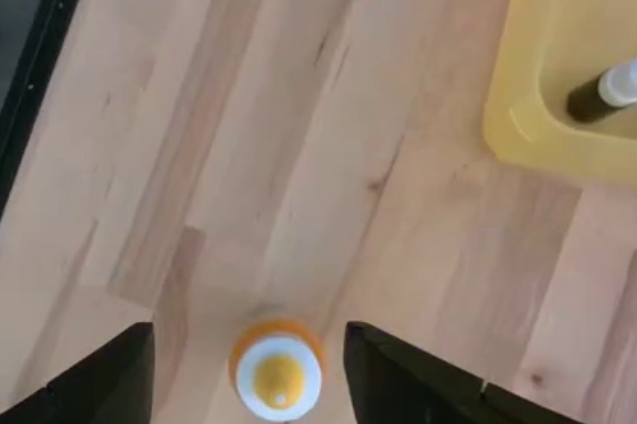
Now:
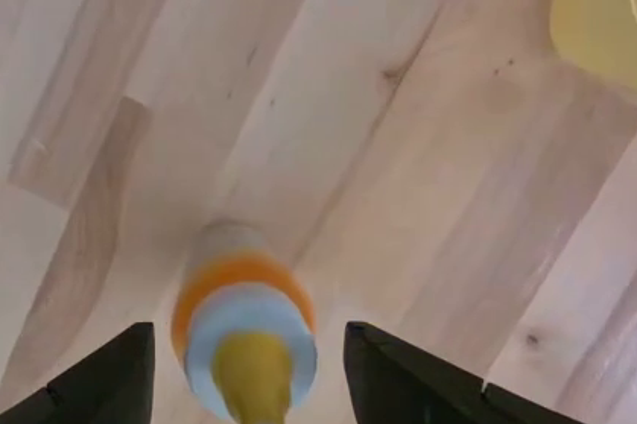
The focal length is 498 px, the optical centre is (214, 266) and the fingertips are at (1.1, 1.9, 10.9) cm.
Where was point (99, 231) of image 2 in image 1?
[174, 324]
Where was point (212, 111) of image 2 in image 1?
[247, 228]
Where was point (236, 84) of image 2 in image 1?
[262, 207]
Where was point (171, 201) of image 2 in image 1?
[224, 295]
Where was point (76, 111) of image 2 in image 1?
[153, 239]
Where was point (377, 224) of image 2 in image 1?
[383, 297]
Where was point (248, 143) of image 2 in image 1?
[276, 248]
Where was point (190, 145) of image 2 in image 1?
[234, 253]
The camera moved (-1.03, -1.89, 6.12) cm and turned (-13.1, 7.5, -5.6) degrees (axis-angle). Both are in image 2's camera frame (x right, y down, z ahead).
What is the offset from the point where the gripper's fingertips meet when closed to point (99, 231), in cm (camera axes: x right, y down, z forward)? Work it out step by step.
Match in image 1: (174, 324)
Lens distortion: small
Without the rotation = (174, 324) rotated by (13.1, -7.5, 5.6) degrees = (107, 202)
Parallax in y = 202 - 231 = -29 px
Pixels from centre = 202 - 266 = -64 px
Depth = (focal length * move down - pixels from centre * move ahead) / parallax = (498 * (-1.89) - (-64) * 6.12) / (-29) = (-941.22 - (-391.68)) / (-29) = -549.54 / (-29) = 18.9 cm
Right of the camera = (x - centre x) * depth / focal length = (99 - 214) * 18.9 / 498 = -4.4 cm
Down from the camera = (y - centre y) * depth / focal length = (231 - 266) * 18.9 / 498 = -1.3 cm
From the fingertips = (right, down, depth) - fingertips = (-4.4, -1.3, 18.9) - (1.1, 1.9, 10.9) = (-5.5, -3.2, 8.0) cm
Would the fingertips close on that exact spot? no
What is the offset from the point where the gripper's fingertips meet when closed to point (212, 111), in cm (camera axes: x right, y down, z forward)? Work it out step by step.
Match in image 1: (247, 228)
Lens distortion: small
Without the rotation = (247, 228) rotated by (13.1, -7.5, 5.6) degrees = (191, 110)
Parallax in x = 191 - 212 = -21 px
Pixels from centre = 191 - 214 = -23 px
Depth = (focal length * move right - pixels from centre * move ahead) / parallax = (498 * (-1.03) - (-23) * 6.12) / (-21) = (-512.94 - (-140.76)) / (-21) = -372.18 / (-21) = 17.7 cm
Right of the camera = (x - centre x) * depth / focal length = (212 - 214) * 17.7 / 498 = -0.1 cm
Down from the camera = (y - centre y) * depth / focal length = (111 - 266) * 17.7 / 498 = -5.5 cm
From the fingertips = (right, down, depth) - fingertips = (-0.1, -5.5, 17.7) - (1.1, 1.9, 10.9) = (-1.2, -7.4, 6.8) cm
Would the fingertips close on that exact spot? no
